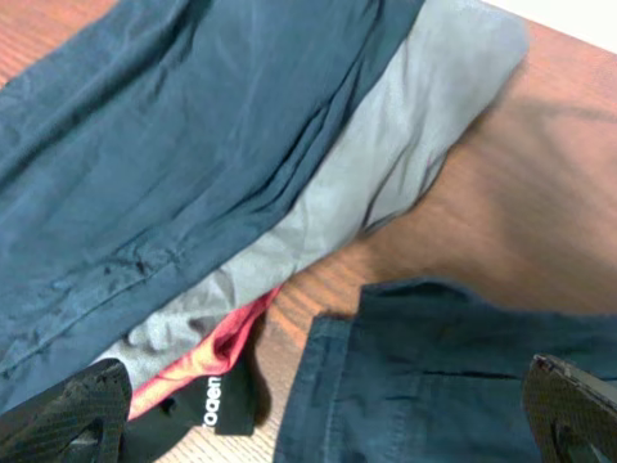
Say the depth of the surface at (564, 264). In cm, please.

It's roughly 27.3cm from the lens.

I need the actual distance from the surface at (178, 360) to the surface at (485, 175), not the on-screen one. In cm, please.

approx 24.4cm

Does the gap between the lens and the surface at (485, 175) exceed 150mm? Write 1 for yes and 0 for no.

1

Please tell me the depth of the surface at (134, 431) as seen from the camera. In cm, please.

Maybe 25.5cm.

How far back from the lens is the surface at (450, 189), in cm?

That's 30.3cm.

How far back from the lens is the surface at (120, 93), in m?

Roughly 0.314m from the viewpoint.

